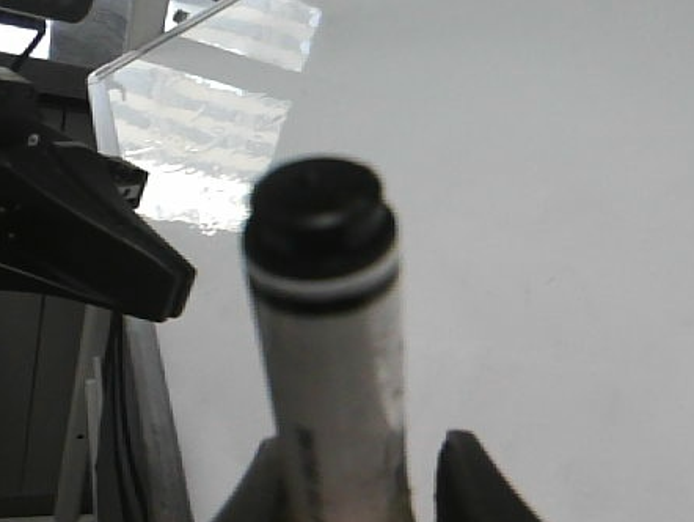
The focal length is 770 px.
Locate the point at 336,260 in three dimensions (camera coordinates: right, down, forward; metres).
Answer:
(-0.001, 0.000, 0.066)

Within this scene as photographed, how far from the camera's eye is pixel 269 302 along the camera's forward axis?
69 millimetres

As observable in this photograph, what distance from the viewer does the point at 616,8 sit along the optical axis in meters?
0.498

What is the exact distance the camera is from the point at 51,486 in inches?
48.11

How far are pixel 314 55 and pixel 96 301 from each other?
431mm

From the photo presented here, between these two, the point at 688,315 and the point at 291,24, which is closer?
the point at 688,315

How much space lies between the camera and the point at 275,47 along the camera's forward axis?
0.693 m

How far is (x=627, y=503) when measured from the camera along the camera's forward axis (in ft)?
0.942

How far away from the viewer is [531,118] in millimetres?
465

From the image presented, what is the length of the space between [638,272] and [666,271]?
1.2 centimetres

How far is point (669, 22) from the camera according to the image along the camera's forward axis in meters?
0.464

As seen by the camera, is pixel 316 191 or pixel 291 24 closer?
pixel 316 191

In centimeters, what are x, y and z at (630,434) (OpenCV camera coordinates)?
(11.4, 7.0, 30.5)

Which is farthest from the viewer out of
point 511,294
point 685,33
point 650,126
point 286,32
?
point 286,32

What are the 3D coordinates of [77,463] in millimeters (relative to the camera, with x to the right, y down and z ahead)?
(-408, 307, 1176)

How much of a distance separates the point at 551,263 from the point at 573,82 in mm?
144

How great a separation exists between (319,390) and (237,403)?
351 millimetres

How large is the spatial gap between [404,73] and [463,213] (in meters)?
0.172

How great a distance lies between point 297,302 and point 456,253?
0.357m

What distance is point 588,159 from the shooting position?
41.9 centimetres

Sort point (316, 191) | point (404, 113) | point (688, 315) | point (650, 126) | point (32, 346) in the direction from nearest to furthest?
point (316, 191), point (688, 315), point (650, 126), point (404, 113), point (32, 346)

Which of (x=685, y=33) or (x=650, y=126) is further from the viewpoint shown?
(x=685, y=33)

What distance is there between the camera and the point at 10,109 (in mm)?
287
